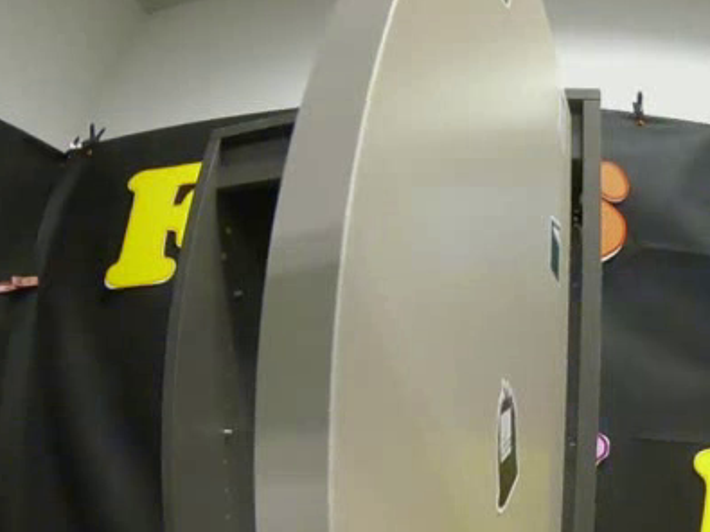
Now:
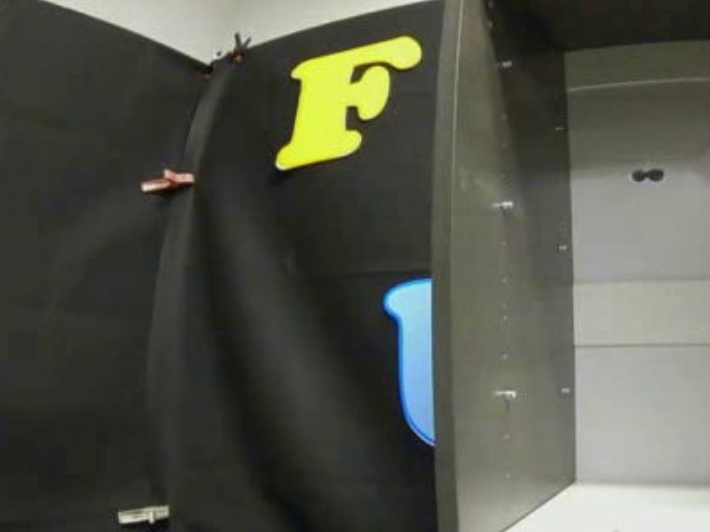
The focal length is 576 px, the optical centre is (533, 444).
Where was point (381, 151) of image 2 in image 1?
[187, 283]
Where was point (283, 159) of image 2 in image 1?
[111, 277]
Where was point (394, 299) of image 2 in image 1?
hidden
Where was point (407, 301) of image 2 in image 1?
hidden
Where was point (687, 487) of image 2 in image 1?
out of view
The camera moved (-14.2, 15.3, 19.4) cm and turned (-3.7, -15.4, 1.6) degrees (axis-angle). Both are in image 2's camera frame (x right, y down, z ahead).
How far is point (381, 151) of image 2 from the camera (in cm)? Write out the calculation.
Same point in image 1: (187, 283)
Lens distortion: too large to triangulate
Estimated depth ≈ 78.9 cm
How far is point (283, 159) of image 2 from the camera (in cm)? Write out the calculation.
Same point in image 1: (111, 277)
Lens distortion: too large to triangulate
Estimated depth ≈ 83.2 cm
